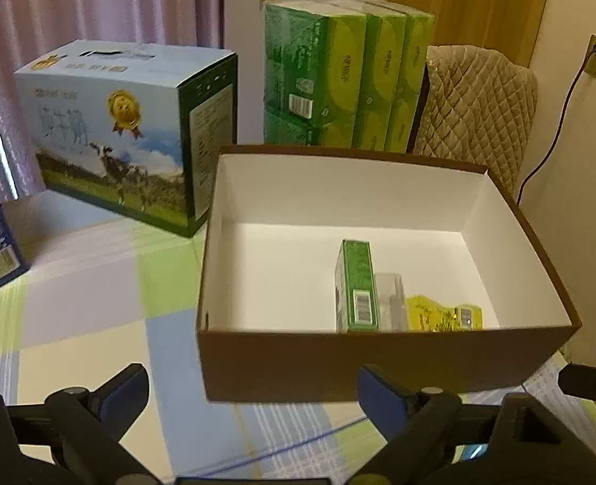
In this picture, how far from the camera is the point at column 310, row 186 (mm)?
473 mm
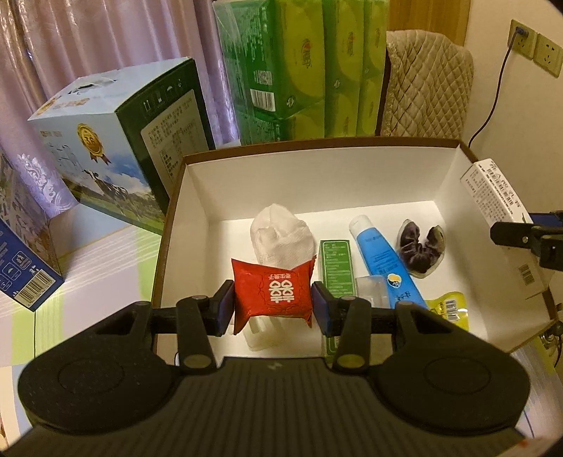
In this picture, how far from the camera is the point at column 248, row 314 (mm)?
135 mm
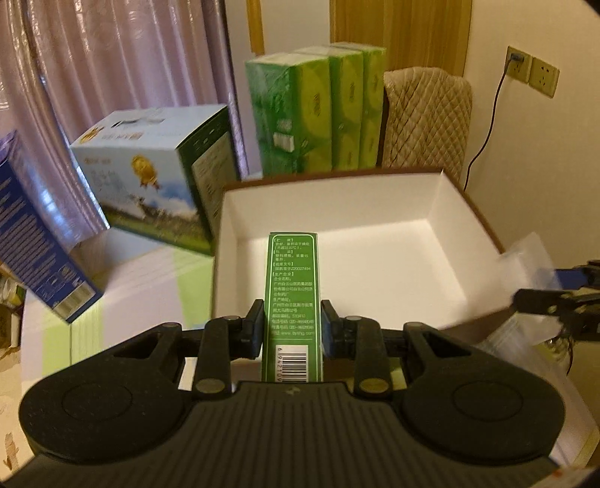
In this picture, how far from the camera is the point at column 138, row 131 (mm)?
331 mm
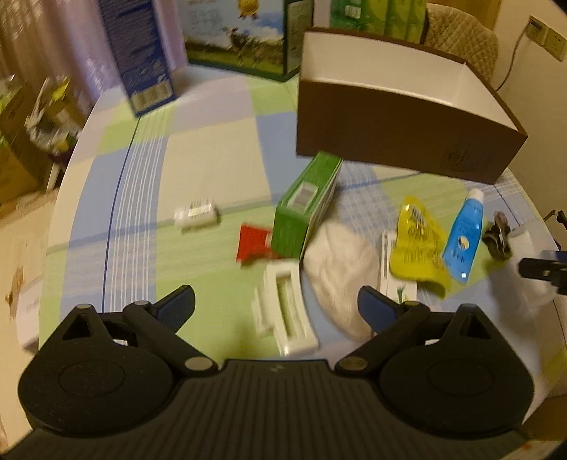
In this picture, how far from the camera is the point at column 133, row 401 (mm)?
42 mm
